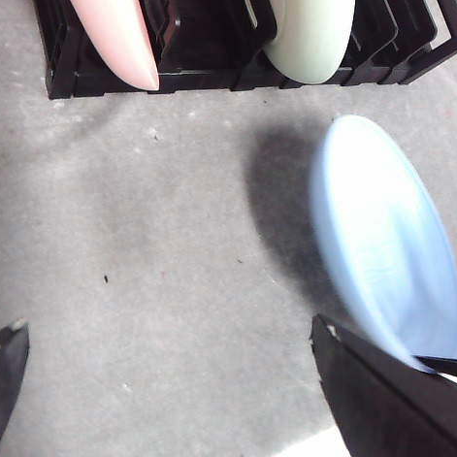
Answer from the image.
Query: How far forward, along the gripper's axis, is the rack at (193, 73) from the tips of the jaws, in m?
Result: Roughly 0.278 m
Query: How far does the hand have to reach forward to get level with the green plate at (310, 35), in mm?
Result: Roughly 213 mm
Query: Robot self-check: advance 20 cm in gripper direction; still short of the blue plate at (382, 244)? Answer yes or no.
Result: Yes
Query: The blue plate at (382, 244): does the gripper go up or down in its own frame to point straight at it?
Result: Down
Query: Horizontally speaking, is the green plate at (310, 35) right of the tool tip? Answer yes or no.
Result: Yes
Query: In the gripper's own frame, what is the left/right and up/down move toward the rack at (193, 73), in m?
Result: Right: 0.017 m and up: 0.061 m
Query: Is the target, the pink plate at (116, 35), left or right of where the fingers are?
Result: Left
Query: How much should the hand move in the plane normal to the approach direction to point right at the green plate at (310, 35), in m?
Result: Right: 0.090 m and up: 0.086 m
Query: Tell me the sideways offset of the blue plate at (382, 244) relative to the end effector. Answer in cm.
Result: Right: 18.7 cm
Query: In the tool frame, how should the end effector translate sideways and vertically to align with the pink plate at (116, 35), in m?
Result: Left: 0.030 m and up: 0.083 m
